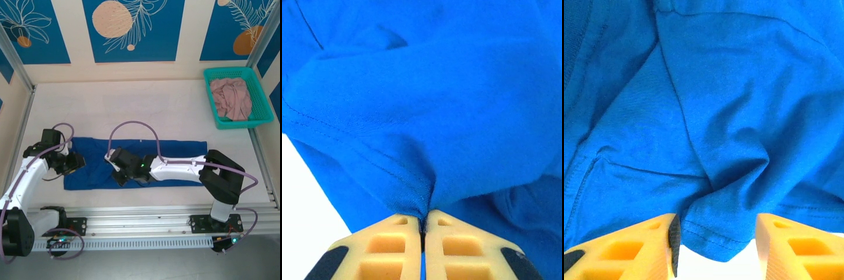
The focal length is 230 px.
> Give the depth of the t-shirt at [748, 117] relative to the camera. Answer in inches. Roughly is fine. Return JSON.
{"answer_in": 7}
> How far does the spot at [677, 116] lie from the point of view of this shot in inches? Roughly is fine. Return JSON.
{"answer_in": 6}
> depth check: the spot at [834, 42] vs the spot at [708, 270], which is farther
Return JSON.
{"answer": "spot at [708, 270]"}
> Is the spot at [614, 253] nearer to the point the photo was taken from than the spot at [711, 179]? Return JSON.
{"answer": true}
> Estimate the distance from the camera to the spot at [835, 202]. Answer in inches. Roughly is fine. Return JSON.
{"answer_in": 7}
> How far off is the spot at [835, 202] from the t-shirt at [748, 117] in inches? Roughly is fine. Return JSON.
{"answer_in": 4}
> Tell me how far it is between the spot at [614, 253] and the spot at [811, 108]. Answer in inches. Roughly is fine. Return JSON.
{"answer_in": 6}
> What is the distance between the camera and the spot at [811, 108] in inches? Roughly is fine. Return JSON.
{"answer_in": 7}
